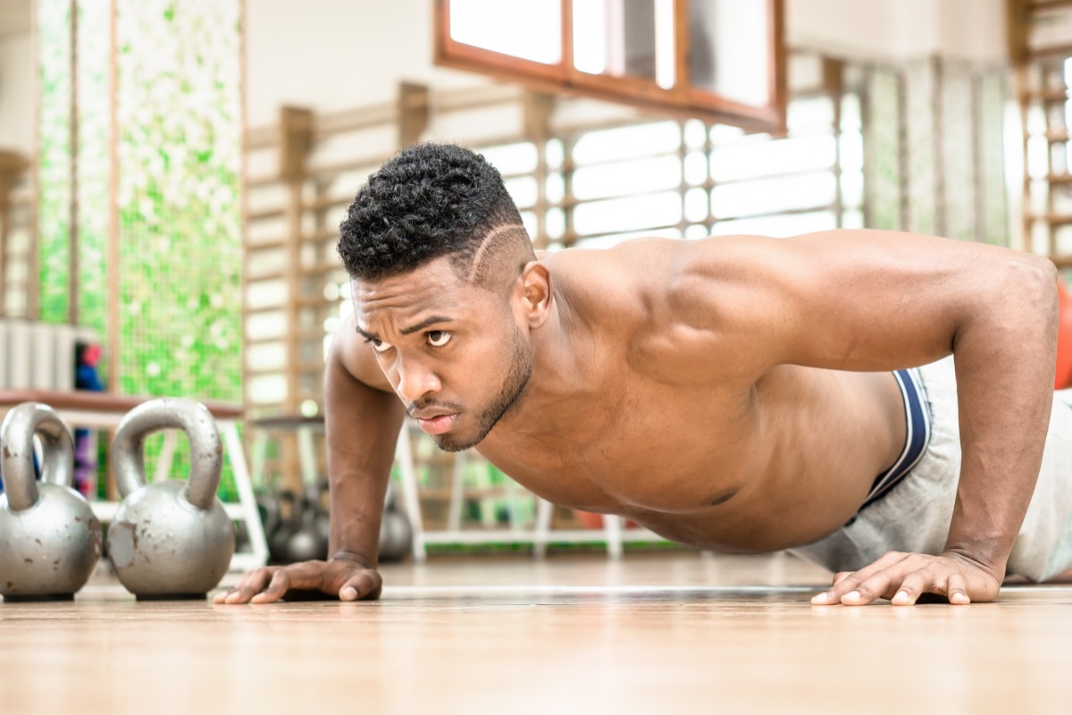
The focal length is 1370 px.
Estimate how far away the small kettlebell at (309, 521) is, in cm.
463.7
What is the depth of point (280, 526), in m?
4.734
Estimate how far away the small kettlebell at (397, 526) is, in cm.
484.4
